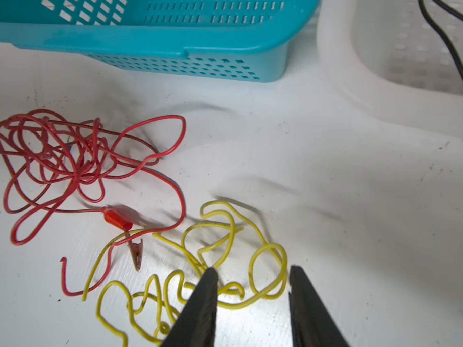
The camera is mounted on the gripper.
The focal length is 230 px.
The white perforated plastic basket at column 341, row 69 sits 89 mm from the gripper's fingertips.
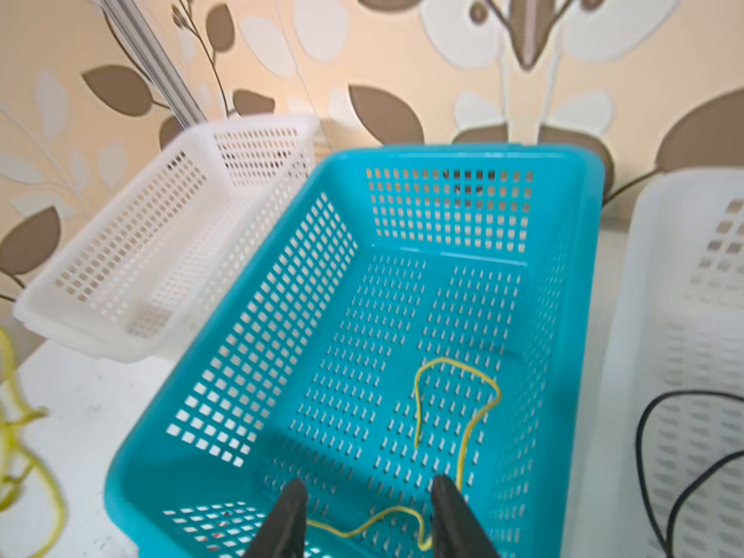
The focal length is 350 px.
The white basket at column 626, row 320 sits 174 mm from the gripper's fingertips.
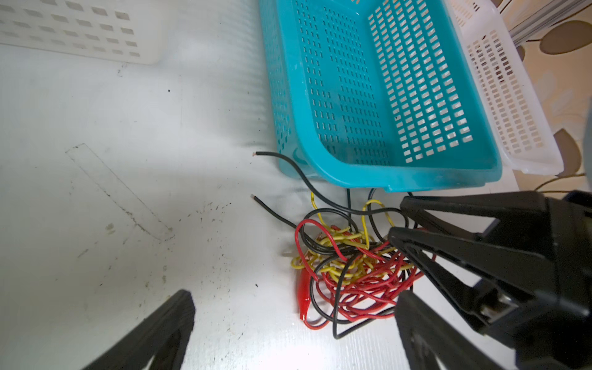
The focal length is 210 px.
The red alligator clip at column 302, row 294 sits 110 mm from the gripper's fingertips.
